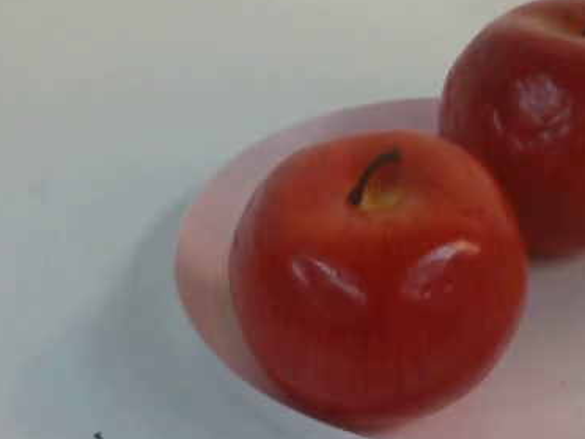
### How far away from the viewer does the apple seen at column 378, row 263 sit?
approx. 22.6 centimeters

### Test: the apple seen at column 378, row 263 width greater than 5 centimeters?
yes

